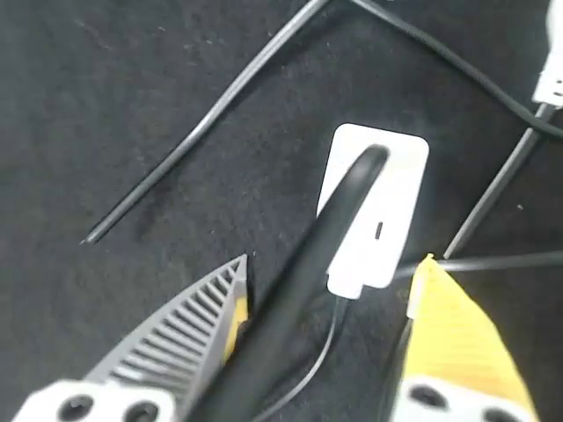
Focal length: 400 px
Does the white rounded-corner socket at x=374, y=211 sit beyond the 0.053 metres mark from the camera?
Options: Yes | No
Yes
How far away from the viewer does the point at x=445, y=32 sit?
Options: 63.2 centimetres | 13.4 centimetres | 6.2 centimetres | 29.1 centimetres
13.4 centimetres
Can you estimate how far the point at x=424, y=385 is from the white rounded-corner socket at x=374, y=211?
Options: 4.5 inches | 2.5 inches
2.5 inches
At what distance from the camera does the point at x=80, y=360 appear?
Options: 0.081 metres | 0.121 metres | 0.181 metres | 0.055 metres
0.181 metres
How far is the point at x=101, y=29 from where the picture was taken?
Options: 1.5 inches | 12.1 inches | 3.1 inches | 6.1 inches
6.1 inches
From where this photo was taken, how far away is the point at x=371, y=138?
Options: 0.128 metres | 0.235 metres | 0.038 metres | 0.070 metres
0.128 metres
